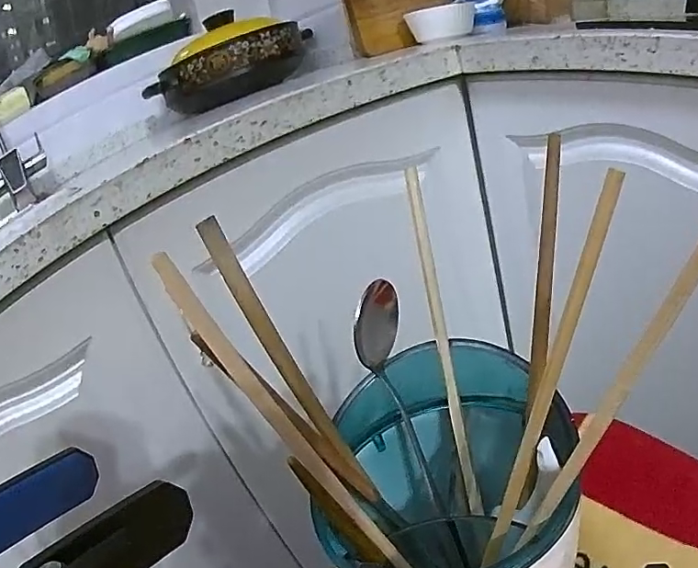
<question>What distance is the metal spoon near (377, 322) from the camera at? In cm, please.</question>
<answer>26.4 centimeters</answer>
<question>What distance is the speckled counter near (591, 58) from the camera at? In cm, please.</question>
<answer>51.8 centimeters</answer>
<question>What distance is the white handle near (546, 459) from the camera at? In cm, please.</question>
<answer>18.7 centimeters</answer>
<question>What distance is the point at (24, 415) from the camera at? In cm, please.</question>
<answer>49.4 centimeters</answer>
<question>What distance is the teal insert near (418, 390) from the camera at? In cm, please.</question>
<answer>27.8 centimeters</answer>
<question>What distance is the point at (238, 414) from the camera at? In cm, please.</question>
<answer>63.7 centimeters</answer>
